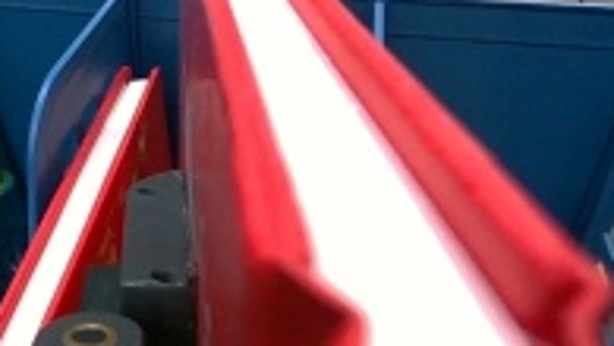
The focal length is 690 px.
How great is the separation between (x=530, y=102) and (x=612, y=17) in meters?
0.033

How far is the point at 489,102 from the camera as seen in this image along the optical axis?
0.788 feet

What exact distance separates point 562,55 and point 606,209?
0.054 m

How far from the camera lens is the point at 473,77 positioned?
0.771ft

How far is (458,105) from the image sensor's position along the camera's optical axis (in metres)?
0.242

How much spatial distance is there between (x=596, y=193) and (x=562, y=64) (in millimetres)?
49

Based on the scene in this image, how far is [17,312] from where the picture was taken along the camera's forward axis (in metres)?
0.138

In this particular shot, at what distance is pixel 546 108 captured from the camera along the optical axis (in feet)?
0.786

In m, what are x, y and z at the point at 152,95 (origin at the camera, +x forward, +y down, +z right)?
(0.222, -0.026, -0.051)

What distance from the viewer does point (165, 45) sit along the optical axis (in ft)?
0.766

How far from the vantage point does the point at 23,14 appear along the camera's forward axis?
233mm

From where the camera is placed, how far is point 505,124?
24.5 cm

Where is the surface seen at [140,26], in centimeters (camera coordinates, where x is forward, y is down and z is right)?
(23.1, -5.1, -5.8)

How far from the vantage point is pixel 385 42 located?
23.0 cm

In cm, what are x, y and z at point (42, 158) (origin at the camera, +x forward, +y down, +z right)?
(16.7, -0.4, -6.8)

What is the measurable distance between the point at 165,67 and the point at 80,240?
0.096 metres
